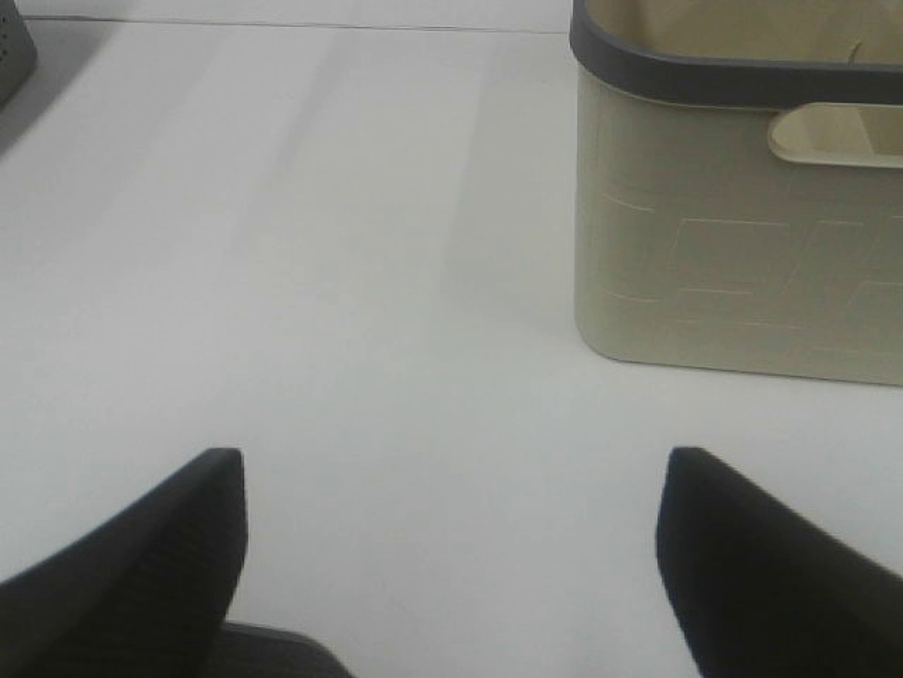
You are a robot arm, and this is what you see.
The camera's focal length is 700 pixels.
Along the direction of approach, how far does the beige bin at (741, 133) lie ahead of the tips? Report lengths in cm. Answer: Roughly 18 cm.
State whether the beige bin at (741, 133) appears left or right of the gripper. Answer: Right.
